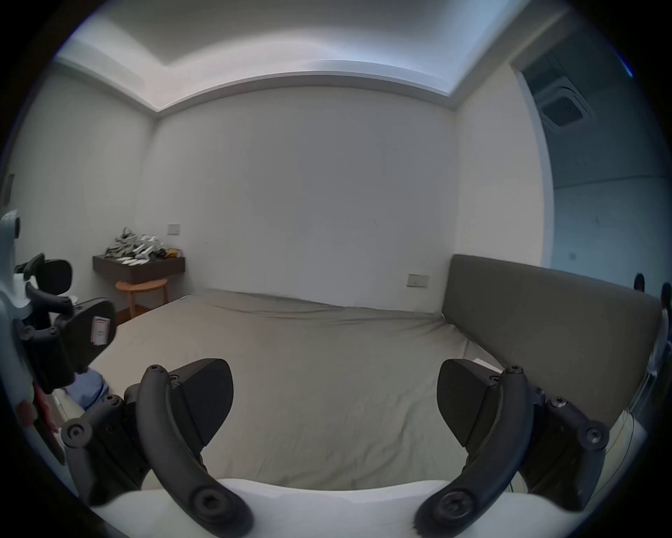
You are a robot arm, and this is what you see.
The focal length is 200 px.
Depth reading at the point at (330, 291)? Use a full sentence.
Answer: The point at (330, 291) has a depth from the camera of 148 centimetres.
Is the point at (333, 329) nearer the camera than the point at (466, 208), or is it the reverse? Use a full sentence.
Answer: Between the point at (333, 329) and the point at (466, 208), the one more in the foreground is the point at (333, 329).
Which has the lower depth value, the point at (370, 230) or the point at (179, 344)? Use a full sentence.
Answer: Comparing how far the point at (370, 230) and the point at (179, 344) are from the camera, the nearer is the point at (179, 344).
Of the point at (299, 392) and the point at (234, 253), which sits deeper in the scene? Use a full sentence.
Answer: Between the point at (299, 392) and the point at (234, 253), the greater distance from the camera belongs to the point at (234, 253).
